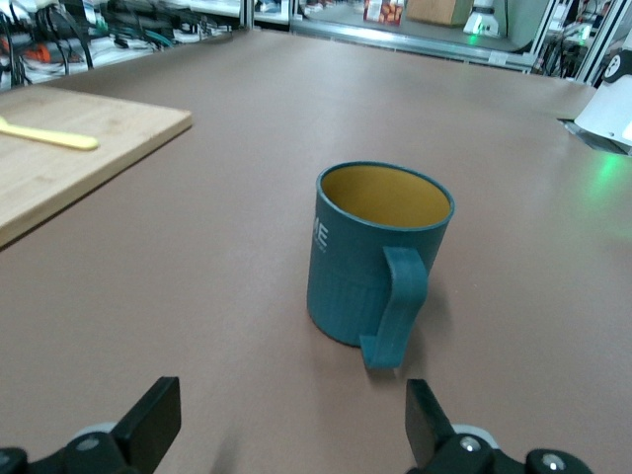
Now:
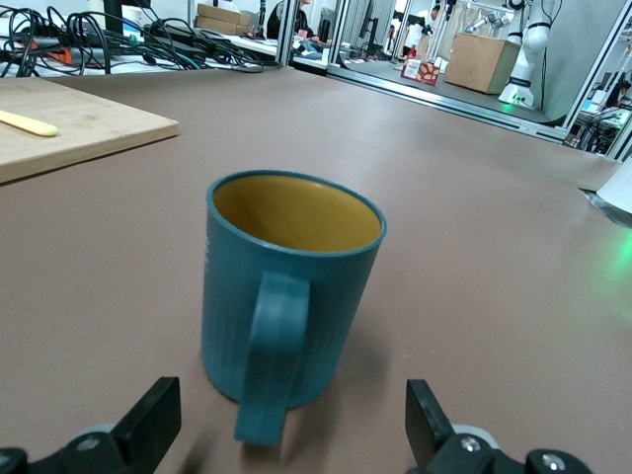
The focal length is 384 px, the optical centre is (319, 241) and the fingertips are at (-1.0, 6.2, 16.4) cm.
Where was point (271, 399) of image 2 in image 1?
[400, 332]
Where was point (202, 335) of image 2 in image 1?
[313, 300]
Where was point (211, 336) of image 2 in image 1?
[330, 300]
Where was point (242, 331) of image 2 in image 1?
[361, 292]
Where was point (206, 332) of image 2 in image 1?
[324, 298]
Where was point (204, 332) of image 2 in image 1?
[321, 299]
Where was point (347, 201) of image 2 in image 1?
[419, 182]
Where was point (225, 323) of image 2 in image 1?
[347, 289]
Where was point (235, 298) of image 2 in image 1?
[356, 269]
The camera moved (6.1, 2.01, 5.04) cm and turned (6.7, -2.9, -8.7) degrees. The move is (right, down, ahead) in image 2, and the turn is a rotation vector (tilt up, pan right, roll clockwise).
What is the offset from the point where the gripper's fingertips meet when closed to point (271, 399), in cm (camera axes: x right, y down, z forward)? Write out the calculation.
Same point in image 1: (400, 332)
Lens distortion: small
Corrected for the turn = (400, 332) rotated by (-6.7, 2.9, 8.7) degrees = (405, 396)
Disparity in x = 405 - 271 = 134 px
Pixels from centre = 405 - 319 = 86 px
Depth = (focal length · move right - pixels from centre · move ahead) / disparity = (384 · 6.1 - 86 · 5.04) / 134 = (2342.4 - 433.44) / 134 = 1908.96 / 134 = 14.2 cm
Right of the camera = (x - centre x) · depth / focal length = (271 - 319) · 14.2 / 384 = -1.8 cm
Down from the camera = (y - centre y) · depth / focal length = (399 - 241) · 14.2 / 384 = 5.8 cm
Offset = (right, down, depth) - fingertips = (-1.8, 5.8, 14.2) - (-1.0, 6.2, 16.4) = (-0.8, -0.4, -2.2) cm
Would closing now pinch that exact spot? yes
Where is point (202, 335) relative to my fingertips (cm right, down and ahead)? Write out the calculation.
Same point in image 1: (313, 300)
Lens distortion: small
Corrected for the turn = (313, 300) rotated by (-6.7, 2.9, 8.7) degrees = (320, 347)
Disparity in x = 320 - 202 = 118 px
Pixels from centre = 320 - 319 = 1 px
Depth = (focal length · move right - pixels from centre · move ahead) / disparity = (384 · 6.1 - 1 · 5.04) / 118 = (2342.4 - 5.04) / 118 = 2337.36 / 118 = 19.8 cm
Right of the camera = (x - centre x) · depth / focal length = (202 - 319) · 19.8 / 384 = -6.0 cm
Down from the camera = (y - centre y) · depth / focal length = (335 - 241) · 19.8 / 384 = 4.8 cm
Offset = (right, down, depth) - fingertips = (-6.0, 4.8, 19.8) - (-1.0, 6.2, 16.4) = (-5.0, -1.4, 3.4) cm
Would closing now pinch that exact spot? no
